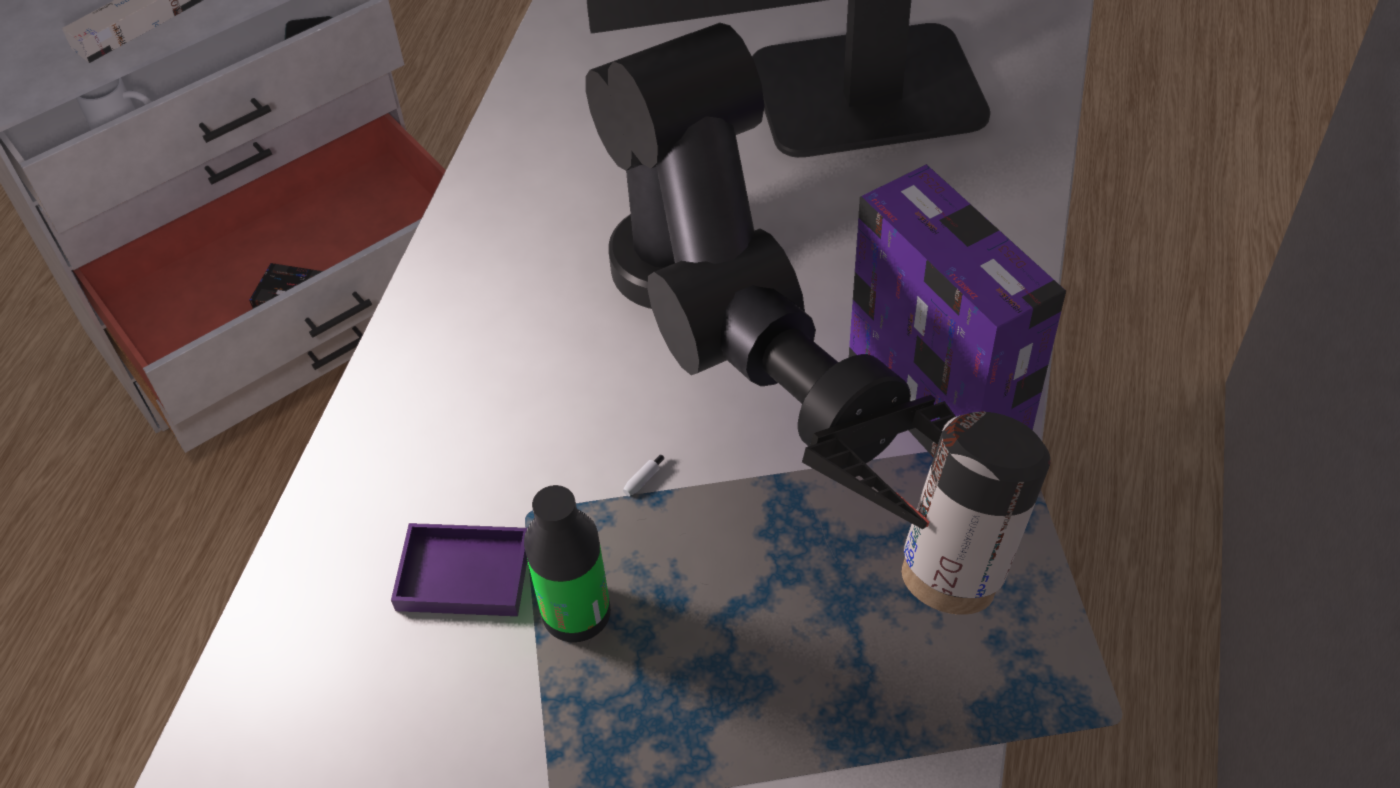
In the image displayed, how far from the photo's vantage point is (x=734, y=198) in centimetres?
108.0

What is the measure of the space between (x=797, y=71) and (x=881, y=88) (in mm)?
98

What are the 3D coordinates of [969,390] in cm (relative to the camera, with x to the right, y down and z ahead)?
(20.2, -0.3, 107.4)

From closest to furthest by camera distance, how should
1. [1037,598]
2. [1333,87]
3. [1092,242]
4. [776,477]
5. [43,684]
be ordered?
1. [1037,598]
2. [776,477]
3. [43,684]
4. [1092,242]
5. [1333,87]

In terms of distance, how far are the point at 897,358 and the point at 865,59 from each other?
384 millimetres

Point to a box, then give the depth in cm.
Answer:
(951, 301), 103.7 cm

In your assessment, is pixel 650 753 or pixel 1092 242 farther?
pixel 1092 242

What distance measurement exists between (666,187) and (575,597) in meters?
0.32

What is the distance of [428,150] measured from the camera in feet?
9.27

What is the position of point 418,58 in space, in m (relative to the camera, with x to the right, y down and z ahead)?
(-0.591, -0.705, 3.006)

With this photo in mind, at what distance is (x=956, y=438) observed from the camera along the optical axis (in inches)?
35.24

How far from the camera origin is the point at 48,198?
6.264 feet

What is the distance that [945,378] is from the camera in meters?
1.10

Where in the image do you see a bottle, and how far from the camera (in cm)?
[566,566], 100.4 cm

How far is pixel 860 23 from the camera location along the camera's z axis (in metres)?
1.36

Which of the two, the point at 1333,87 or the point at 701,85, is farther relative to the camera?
the point at 1333,87

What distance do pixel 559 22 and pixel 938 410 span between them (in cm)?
75.0

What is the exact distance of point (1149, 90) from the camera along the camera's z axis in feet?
9.38

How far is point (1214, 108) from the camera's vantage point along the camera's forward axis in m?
2.82
